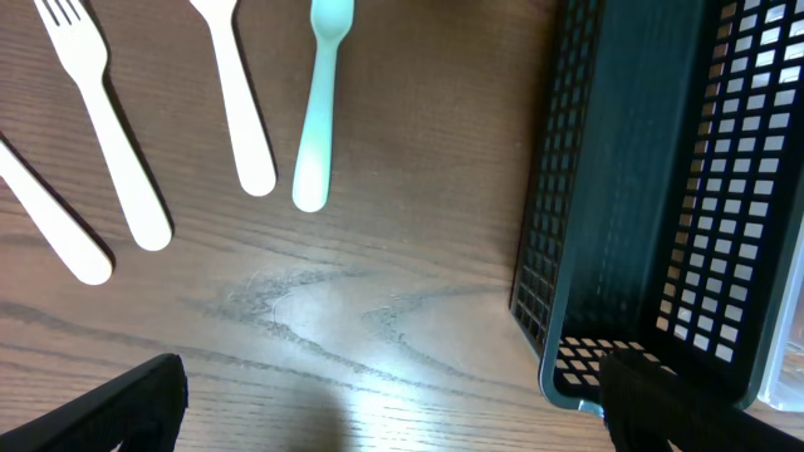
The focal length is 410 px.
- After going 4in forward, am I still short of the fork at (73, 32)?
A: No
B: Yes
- B
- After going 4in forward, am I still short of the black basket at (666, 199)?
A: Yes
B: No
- A
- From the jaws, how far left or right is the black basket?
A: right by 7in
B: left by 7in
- A
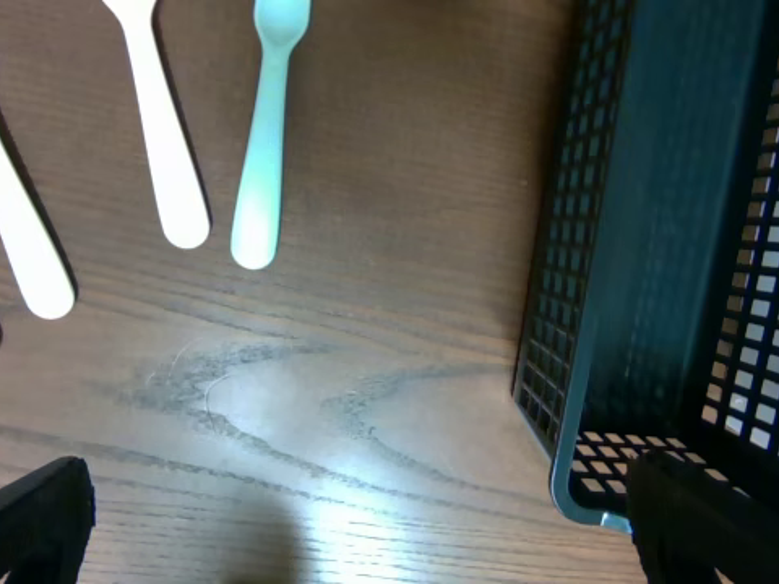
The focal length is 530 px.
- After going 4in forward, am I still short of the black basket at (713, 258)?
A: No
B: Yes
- B
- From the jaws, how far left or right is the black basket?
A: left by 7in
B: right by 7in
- B
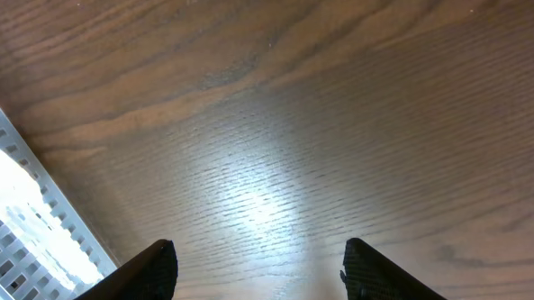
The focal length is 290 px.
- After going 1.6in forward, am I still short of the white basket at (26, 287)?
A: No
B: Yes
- B
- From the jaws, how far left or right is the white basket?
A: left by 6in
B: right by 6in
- A
